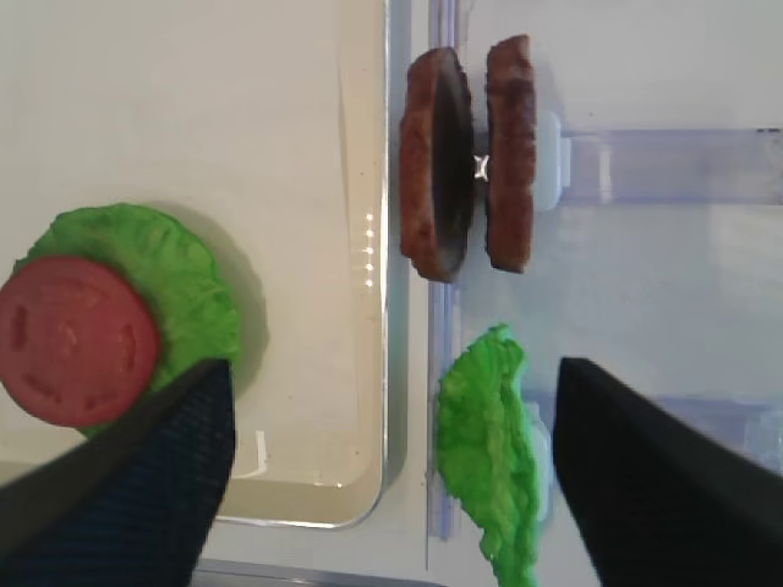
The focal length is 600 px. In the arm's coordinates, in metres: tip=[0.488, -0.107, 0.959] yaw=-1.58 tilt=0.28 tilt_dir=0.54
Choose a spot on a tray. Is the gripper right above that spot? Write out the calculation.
Tray: at (233, 116)
Going straight down, the gripper lands at: (444, 278)
Error right in the image ~ -0.107 m
Error up in the image ~ 0.078 m
Image right, in the arm's axes = (cos(yaw), sin(yaw)) = (cos(-1.58), sin(-1.58)) = (-0.009, -1.000)
Image up, in the arm's axes = (-sin(yaw), cos(yaw)) = (1.000, -0.009)
Move = error right * image right + error up * image up = -0.107 * (-0.009, -1.000) + 0.078 * (1.000, -0.009) = (0.079, 0.106) m
New position = tip + move = (0.488, -0.107) + (0.079, 0.106) = (0.567, -0.001) m
Distance to move = sqrt(0.079**2 + 0.106**2) = 0.132 m
Lined up (within 0.02 m)? 0.132 >= 0.02, so no
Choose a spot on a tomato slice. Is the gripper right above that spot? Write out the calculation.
Tomato slice: at (80, 345)
Going straight down, the gripper lands at: (444, 278)
Error right in the image ~ -0.171 m
Error up in the image ~ -0.033 m
Image right, in the arm's axes = (cos(yaw), sin(yaw)) = (cos(-1.58), sin(-1.58)) = (-0.009, -1.000)
Image up, in the arm's axes = (-sin(yaw), cos(yaw)) = (1.000, -0.009)
Move = error right * image right + error up * image up = -0.171 * (-0.009, -1.000) + (-0.033) * (1.000, -0.009) = (-0.031, 0.171) m
New position = tip + move = (0.488, -0.107) + (-0.031, 0.171) = (0.457, 0.064) m
Distance to move = sqrt((-0.031)**2 + 0.171**2) = 0.174 m
Lined up (within 0.02 m)? 0.174 >= 0.02, so no
